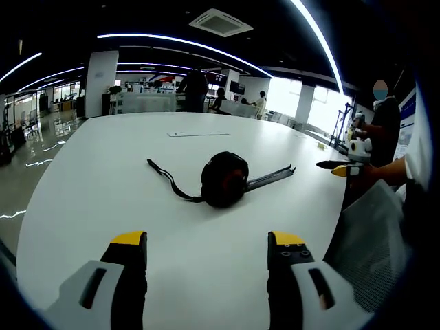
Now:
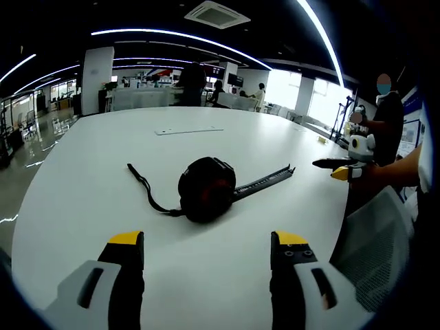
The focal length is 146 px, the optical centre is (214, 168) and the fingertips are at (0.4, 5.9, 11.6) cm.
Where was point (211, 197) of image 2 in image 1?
[229, 185]
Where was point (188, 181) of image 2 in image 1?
[211, 171]
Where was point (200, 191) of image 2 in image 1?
[221, 179]
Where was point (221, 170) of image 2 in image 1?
[238, 162]
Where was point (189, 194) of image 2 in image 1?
[211, 182]
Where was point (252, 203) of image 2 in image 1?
[258, 196]
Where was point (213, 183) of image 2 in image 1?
[231, 172]
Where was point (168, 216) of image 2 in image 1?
[191, 202]
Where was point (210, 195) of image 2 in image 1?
[228, 183]
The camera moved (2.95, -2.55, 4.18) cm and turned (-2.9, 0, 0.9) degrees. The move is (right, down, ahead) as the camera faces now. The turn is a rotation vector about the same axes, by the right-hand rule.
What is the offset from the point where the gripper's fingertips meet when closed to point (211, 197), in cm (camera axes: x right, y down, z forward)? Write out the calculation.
Match in image 1: (229, 185)
Lens distortion: small
With the camera's turn undone = (229, 185) rotated by (2.9, 0, -0.9) degrees = (229, 177)
Parallax in y = 177 − 197 = -20 px
Pixels from centre = 177 − 168 = 9 px
Depth = (focal length × move down − pixels from centre × move ahead) ÷ parallax = (146 × (-2.55) − 9 × 4.18) ÷ (-20) = (-372.3 − 37.62) ÷ (-20) = -409.92 ÷ (-20) = 20.5 cm
Right of the camera = (x − centre x) × depth ÷ focal length = (211 − 214) × 20.5 ÷ 146 = -0.4 cm
Down from the camera = (y − centre y) × depth ÷ focal length = (197 − 168) × 20.5 ÷ 146 = 4.1 cm
From the fingertips = (right, down, depth) − fingertips = (-0.4, 4.1, 20.5) − (0.4, 5.9, 11.6) = (-0.8, -1.8, 8.9) cm
Between the fingers? no
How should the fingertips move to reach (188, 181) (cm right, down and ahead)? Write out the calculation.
Match in image 1: (211, 171)
Lens distortion: small
With the camera's turn undone = (211, 171) rotated by (2.9, 0, -0.9) degrees = (211, 164)
Parallax in x = 211 − 188 = 23 px
Pixels from centre = 211 − 214 = -3 px
Depth = (focal length × move right − pixels from centre × move ahead) ÷ parallax = (146 × 2.95 − (-3) × 4.18) ÷ 23 = (430.7 − (-12.54)) ÷ 23 = 443.24 ÷ 23 = 19.3 cm
Right of the camera = (x − centre x) × depth ÷ focal length = (188 − 214) × 19.3 ÷ 146 = -3.4 cm
Down from the camera = (y − centre y) × depth ÷ focal length = (181 − 168) × 19.3 ÷ 146 = 1.7 cm
From the fingertips = (right, down, depth) − fingertips = (-3.4, 1.7, 19.3) − (0.4, 5.9, 11.6) = (-3.8, -4.2, 7.7) cm
Between the fingers? no
